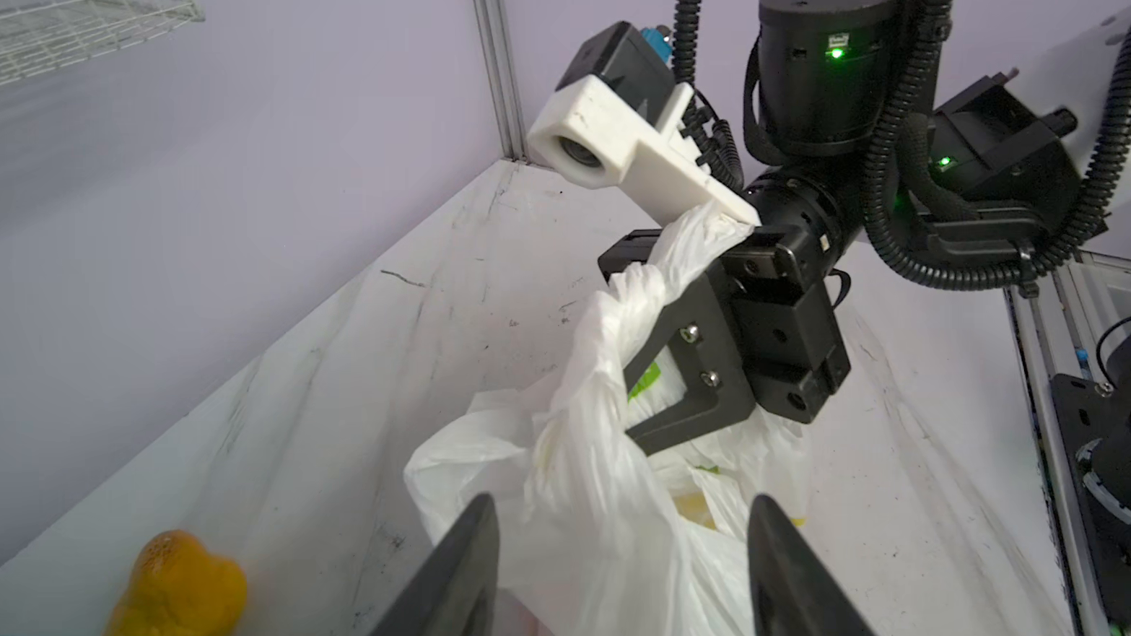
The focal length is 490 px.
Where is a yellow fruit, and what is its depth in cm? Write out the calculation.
Location: (180, 603)
Edges: (130, 578), (234, 626)
Span in the image = √((234 - 130)² + (626 - 578)²) = 115 px
Real span ≈ 6.7 cm
Distance = focal length × real span / span in the image = 490 × 6.7 / 115 = 28.5 cm
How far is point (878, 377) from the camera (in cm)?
46.2
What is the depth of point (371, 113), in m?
0.589
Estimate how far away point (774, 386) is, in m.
0.186
